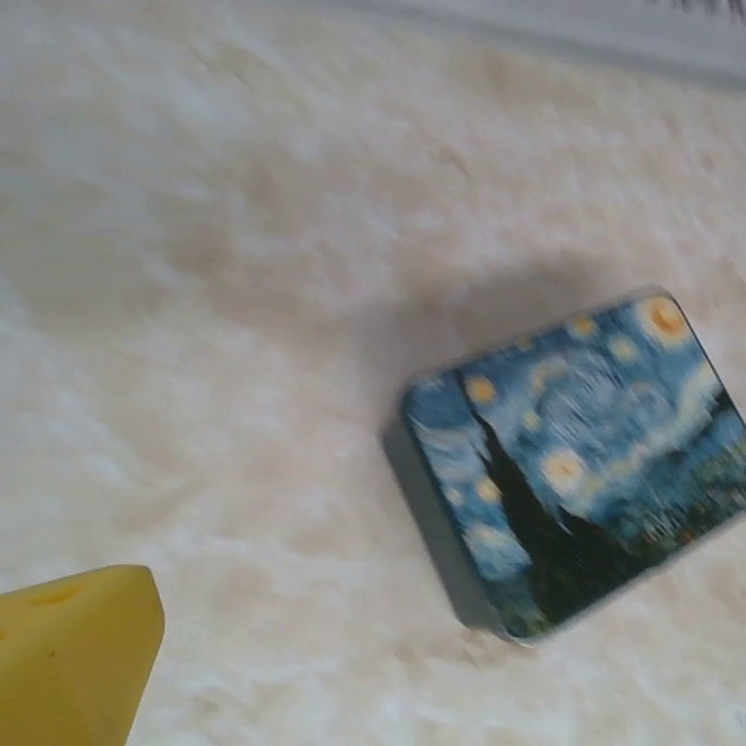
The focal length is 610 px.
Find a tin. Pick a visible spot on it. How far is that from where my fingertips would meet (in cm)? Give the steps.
Where the fingertips would meet: at (465, 601), depth ≈ 9.4 cm
Tin: at (588, 459), depth ≈ 29.6 cm
Ahead = object depth - fingertip depth = 29.6 - 9.4 = 20.2 cm
Right of the fingertips ≈ 6.1 cm
Down from the fingertips ≈ 0.5 cm
Distance = sqrt(ahead^2 + right^2 + down^2) = sqrt(20.2^2 + 6.1^2 + 0.5^2) = 21.1 cm
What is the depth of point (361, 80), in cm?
42.7
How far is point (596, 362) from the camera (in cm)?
31.5
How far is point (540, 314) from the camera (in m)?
0.406
